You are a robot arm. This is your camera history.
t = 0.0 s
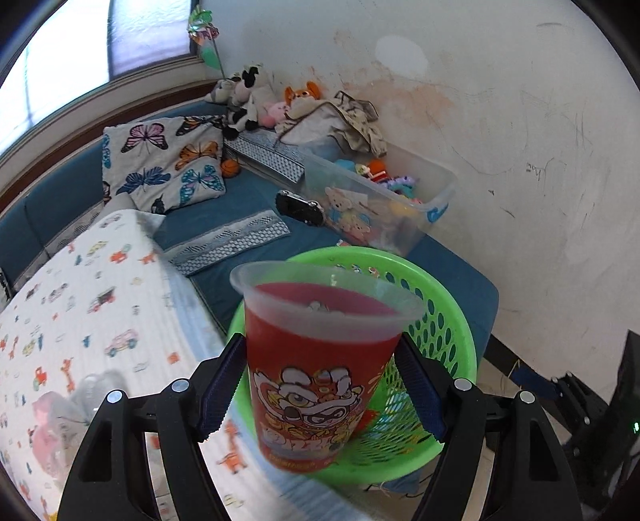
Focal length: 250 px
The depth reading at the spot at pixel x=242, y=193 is thirty-seven inches.
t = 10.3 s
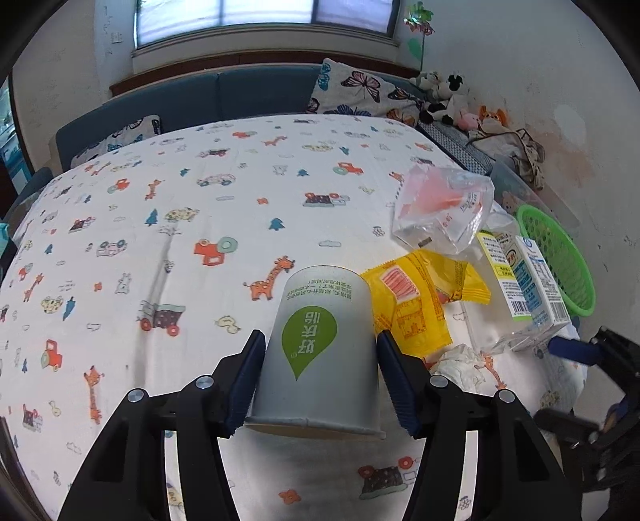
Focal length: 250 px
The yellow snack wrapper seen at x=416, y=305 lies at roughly seven inches from the camera.
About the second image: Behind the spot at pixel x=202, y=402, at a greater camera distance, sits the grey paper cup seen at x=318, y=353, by one inch.
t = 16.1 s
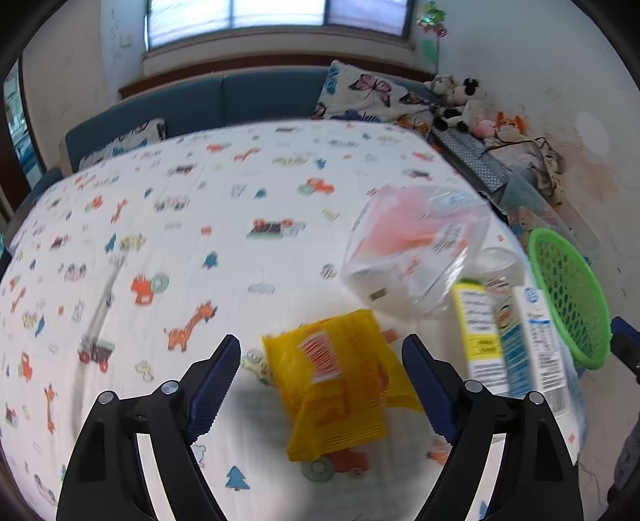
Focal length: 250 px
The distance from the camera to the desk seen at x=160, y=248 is nine inches.
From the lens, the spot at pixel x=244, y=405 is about six inches away.
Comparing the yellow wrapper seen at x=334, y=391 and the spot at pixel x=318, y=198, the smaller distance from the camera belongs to the yellow wrapper seen at x=334, y=391.
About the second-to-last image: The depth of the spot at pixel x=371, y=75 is thirty-six inches.
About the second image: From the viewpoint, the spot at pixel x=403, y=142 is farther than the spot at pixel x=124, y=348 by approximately eleven inches.
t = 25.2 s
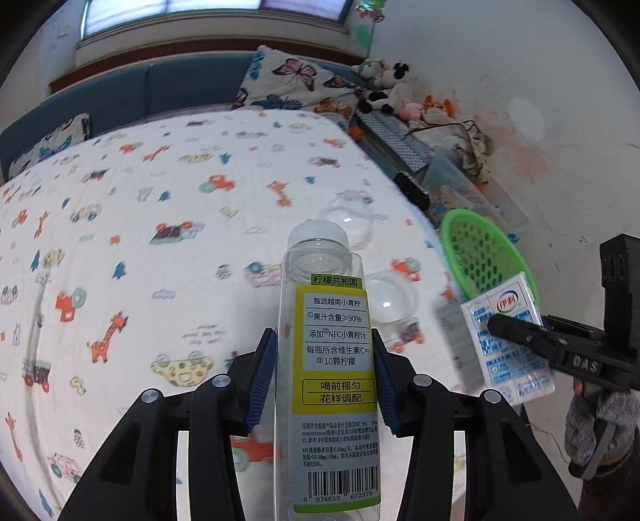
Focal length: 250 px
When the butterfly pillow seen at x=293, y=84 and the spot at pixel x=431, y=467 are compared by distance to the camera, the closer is the spot at pixel x=431, y=467.
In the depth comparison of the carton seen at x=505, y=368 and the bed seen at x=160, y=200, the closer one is the carton.
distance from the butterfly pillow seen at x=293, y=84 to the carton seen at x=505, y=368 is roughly forty-seven inches
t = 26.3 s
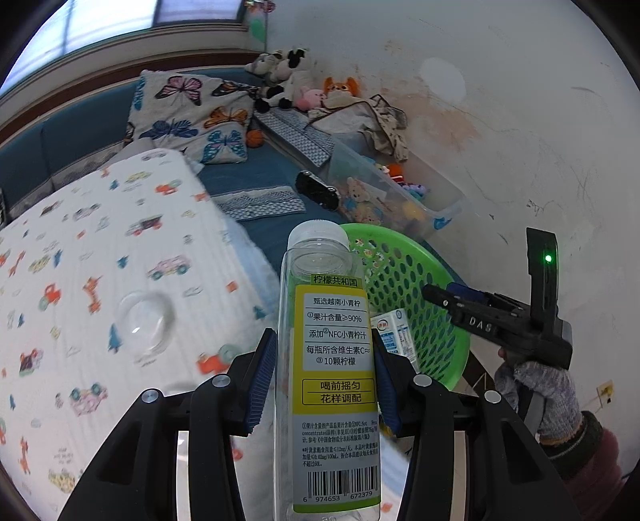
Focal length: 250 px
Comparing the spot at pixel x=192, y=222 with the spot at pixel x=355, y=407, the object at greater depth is the spot at pixel x=192, y=222.
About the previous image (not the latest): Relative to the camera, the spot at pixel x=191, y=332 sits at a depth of seven inches.
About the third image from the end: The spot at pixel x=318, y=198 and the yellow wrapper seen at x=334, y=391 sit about nine inches from each other.
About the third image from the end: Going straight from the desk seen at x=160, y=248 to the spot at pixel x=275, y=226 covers five inches.
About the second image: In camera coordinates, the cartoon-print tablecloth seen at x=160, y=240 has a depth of nine inches.
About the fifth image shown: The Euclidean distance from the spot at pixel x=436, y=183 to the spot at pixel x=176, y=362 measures thirty-six inches.
